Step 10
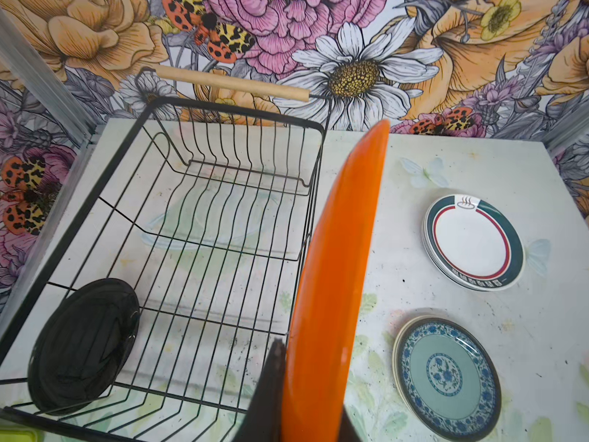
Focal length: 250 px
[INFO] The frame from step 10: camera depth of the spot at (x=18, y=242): 486 mm
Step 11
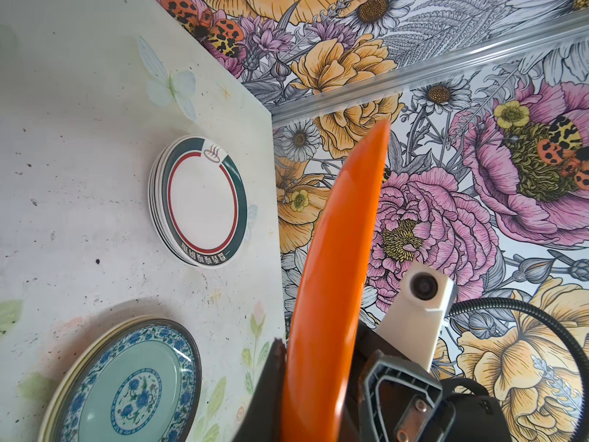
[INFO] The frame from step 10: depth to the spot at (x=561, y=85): 525 mm
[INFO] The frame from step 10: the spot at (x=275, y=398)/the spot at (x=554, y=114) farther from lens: the spot at (x=554, y=114)
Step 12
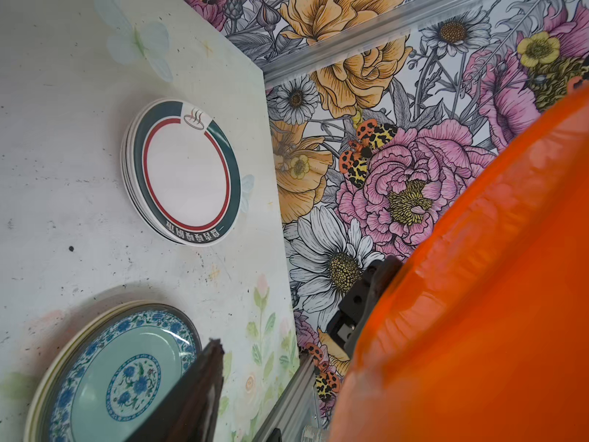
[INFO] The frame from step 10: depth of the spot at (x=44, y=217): 534 mm
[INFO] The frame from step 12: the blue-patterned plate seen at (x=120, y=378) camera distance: 252 mm
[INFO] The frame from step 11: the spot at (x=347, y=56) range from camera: 533 mm
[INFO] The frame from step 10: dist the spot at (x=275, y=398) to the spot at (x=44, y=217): 708 mm
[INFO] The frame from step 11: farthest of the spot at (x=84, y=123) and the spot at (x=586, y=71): the spot at (x=586, y=71)
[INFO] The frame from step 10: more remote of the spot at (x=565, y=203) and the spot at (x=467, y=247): the spot at (x=565, y=203)
